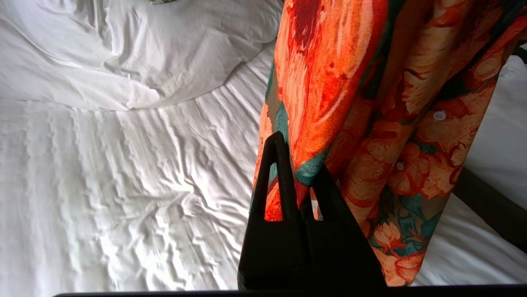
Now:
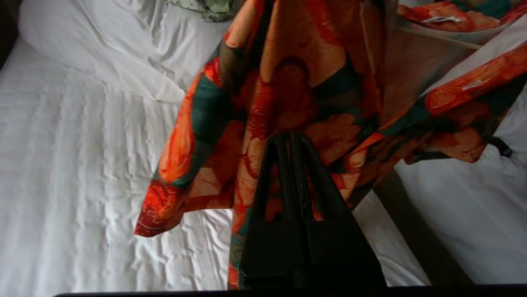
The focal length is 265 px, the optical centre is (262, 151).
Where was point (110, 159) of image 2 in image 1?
[95, 187]
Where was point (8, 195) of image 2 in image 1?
out of view
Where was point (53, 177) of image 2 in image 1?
[34, 225]
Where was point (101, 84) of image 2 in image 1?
[66, 109]
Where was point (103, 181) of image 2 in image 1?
[92, 214]
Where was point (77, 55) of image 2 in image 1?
[27, 84]
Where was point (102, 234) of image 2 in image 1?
[104, 274]
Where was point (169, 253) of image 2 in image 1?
[186, 274]
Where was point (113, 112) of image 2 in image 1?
[86, 135]
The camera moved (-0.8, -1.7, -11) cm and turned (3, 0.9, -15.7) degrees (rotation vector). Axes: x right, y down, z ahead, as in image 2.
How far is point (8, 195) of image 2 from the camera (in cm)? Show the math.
Same point in image 1: out of view, so can't triangulate
Depth: about 65.3 cm
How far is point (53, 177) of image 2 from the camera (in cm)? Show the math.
Same point in image 1: (34, 225)
Lens distortion: small
With the camera's turn undone = (34, 225) rotated by (-3, -0.9, 15.7) degrees = (11, 174)
Shift in x = 11 - 53 = -42 px
Pixels from centre = 11 - 262 = -251 px
Depth = (focal length * move right - pixels from centre * move ahead) / shift = (265 * (-0.8) - (-251) * (-11)) / (-42) = (-212 - 2761) / (-42) = -2973 / (-42) = 70.8 cm
